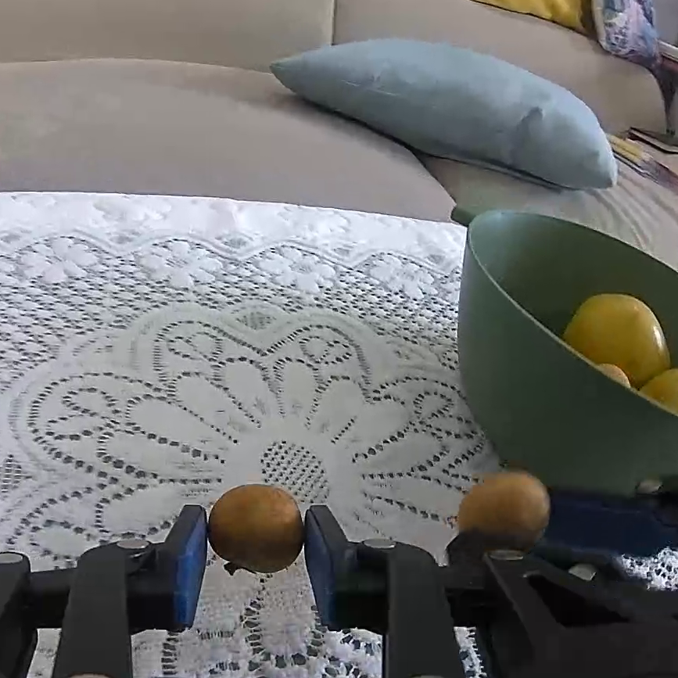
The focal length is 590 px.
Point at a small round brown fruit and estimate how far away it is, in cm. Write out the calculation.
Pixel: (256, 521)
Opposite edges: (256, 485), (256, 572)
Span in pixels = 572 - 485 = 87 px
Real span ~ 2.3 cm
Depth = focal length * real span / span in pixels = 590 * 2.3 / 87 = 15.6 cm
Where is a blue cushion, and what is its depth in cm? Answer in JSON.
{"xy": [447, 101], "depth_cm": 62.4}
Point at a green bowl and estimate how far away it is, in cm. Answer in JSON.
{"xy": [552, 414], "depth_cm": 20.3}
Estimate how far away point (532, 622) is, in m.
0.07
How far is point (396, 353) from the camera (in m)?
0.31
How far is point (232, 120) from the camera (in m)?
0.60
